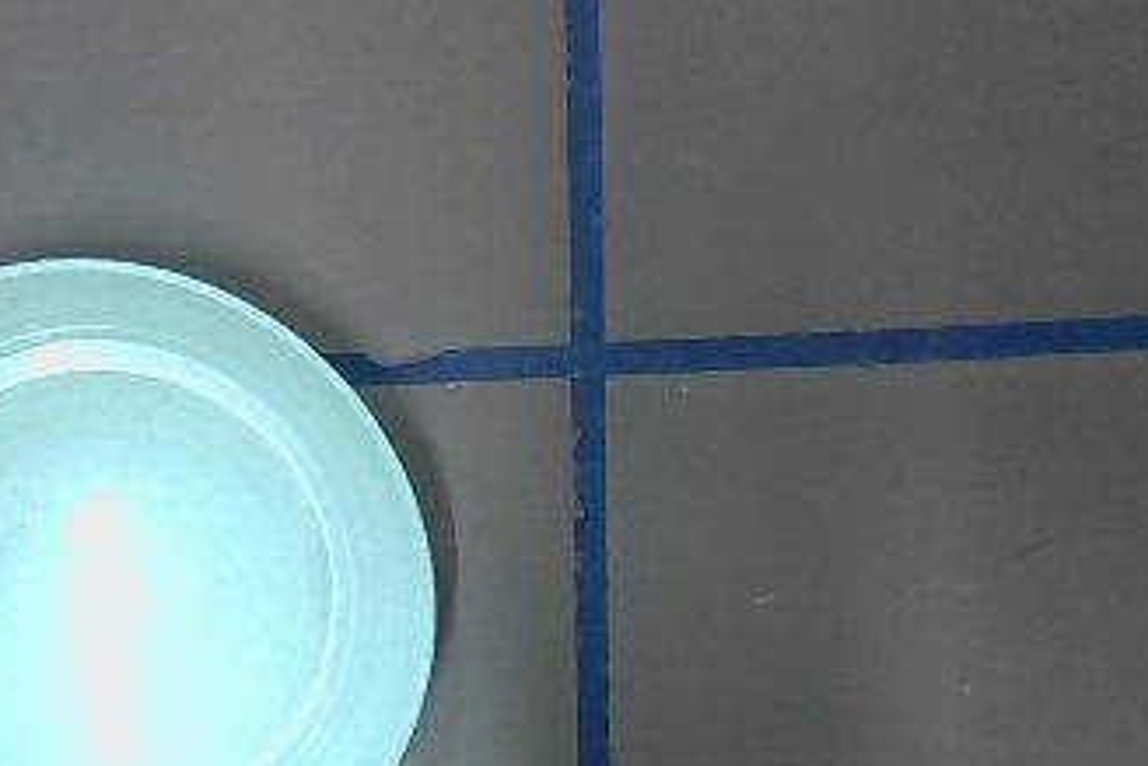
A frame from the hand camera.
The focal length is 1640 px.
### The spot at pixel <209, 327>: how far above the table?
0.019 m

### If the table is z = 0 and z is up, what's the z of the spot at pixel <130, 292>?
0.021 m

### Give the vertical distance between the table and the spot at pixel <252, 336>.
0.022 m

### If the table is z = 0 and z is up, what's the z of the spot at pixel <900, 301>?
0.000 m

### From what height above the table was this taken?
0.483 m

